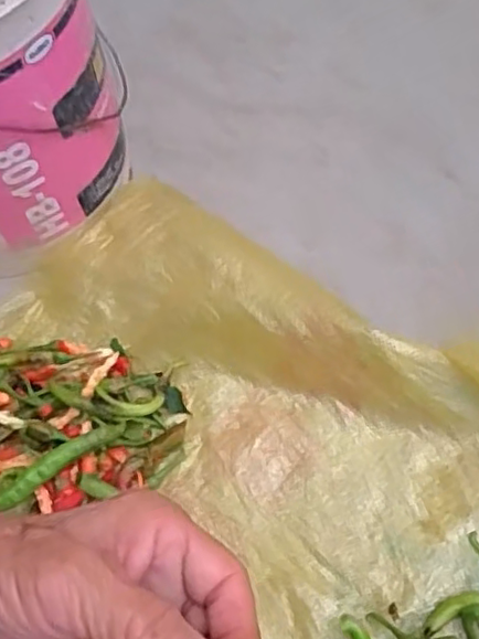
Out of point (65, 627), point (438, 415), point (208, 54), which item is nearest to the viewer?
point (65, 627)

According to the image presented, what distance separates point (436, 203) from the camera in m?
0.701

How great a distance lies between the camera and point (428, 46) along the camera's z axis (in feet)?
2.509

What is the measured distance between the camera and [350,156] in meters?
0.742

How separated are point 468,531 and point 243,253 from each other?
310 millimetres

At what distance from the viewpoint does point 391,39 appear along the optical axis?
2.549 ft

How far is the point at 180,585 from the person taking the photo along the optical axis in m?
0.267

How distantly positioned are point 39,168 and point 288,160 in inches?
10.34

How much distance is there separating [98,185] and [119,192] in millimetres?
22

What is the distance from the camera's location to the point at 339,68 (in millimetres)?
783

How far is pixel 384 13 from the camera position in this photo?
31.66 inches

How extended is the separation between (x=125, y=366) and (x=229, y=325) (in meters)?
0.110

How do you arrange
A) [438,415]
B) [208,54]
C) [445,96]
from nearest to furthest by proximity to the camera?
1. [438,415]
2. [445,96]
3. [208,54]

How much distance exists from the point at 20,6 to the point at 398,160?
385 mm

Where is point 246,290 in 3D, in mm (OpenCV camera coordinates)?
(8, -25, 604)

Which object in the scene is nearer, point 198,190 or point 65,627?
point 65,627

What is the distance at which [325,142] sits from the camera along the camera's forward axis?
0.756 m

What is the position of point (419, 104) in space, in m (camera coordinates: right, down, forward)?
(0.198, -0.234, 0.745)

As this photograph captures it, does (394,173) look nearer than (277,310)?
No

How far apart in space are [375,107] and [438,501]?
0.432 metres

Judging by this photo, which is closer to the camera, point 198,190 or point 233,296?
point 233,296

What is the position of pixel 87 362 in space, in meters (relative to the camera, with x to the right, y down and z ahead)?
(-0.137, 0.040, 0.652)

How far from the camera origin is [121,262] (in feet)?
2.189
